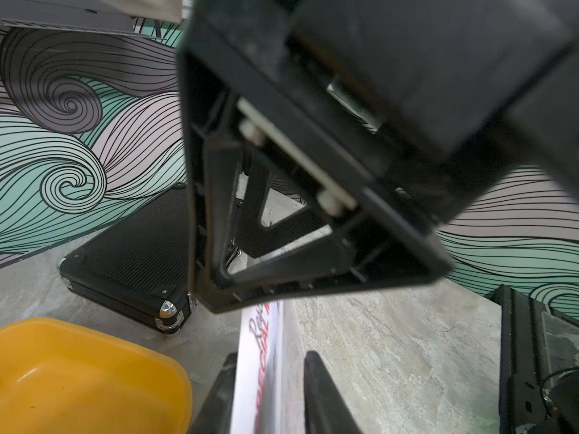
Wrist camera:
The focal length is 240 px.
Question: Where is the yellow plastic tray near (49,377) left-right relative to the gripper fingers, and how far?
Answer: left by 0.274 m

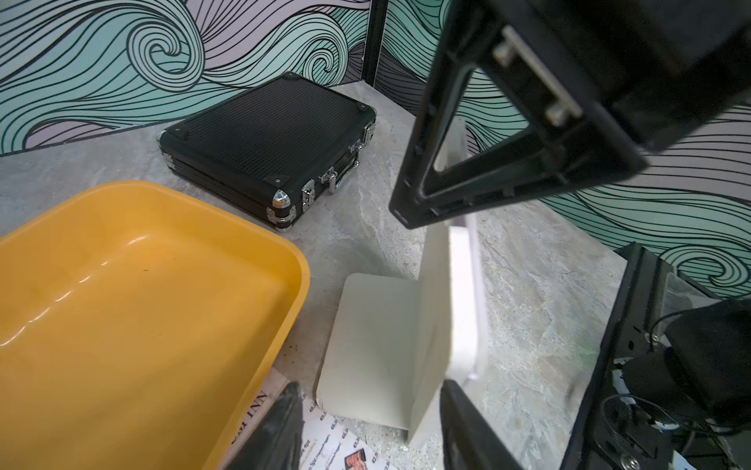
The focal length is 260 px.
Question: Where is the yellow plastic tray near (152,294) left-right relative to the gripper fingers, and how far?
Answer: left by 0.233 m

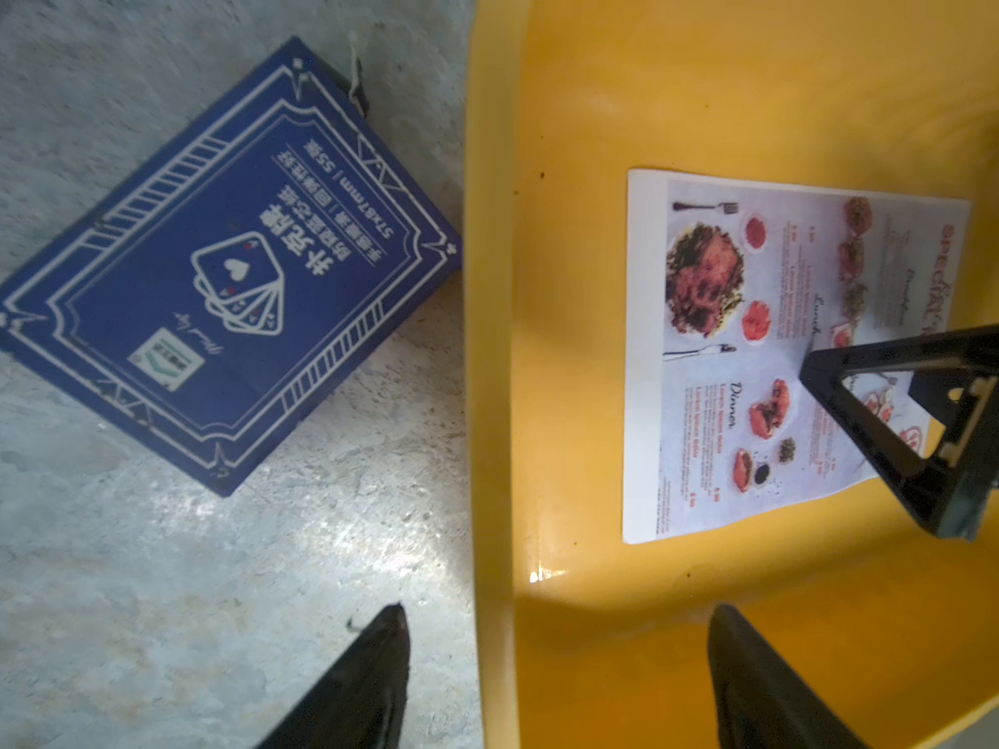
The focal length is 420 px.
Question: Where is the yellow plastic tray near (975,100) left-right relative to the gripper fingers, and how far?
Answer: right by 0.171 m

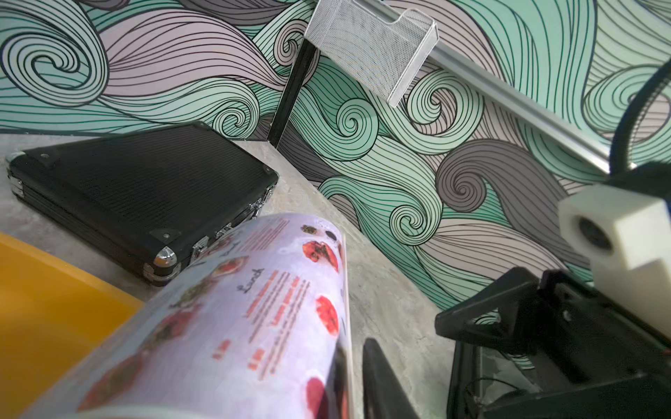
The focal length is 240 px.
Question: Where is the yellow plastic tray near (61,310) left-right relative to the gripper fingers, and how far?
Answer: left by 0.246 m

